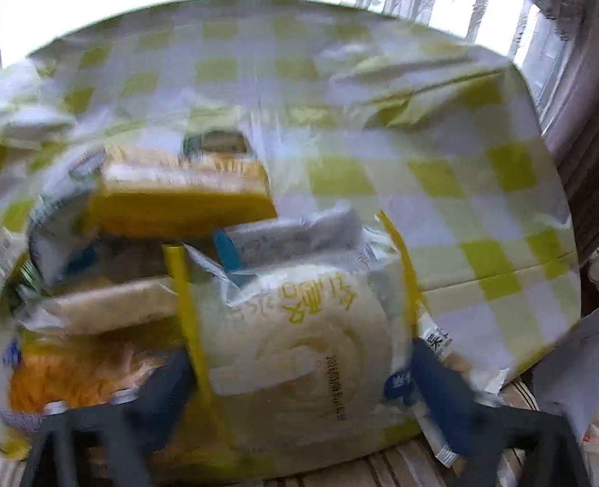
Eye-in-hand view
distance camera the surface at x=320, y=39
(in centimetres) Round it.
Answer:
Around 37 cm
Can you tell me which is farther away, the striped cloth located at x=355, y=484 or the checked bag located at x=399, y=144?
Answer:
The checked bag
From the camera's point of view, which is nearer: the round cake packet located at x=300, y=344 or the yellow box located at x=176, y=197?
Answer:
The round cake packet
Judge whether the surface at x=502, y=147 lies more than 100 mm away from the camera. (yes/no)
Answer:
Yes
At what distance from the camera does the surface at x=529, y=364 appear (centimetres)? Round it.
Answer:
Around 14 cm
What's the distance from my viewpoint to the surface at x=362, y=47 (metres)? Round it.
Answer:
Around 0.36 m
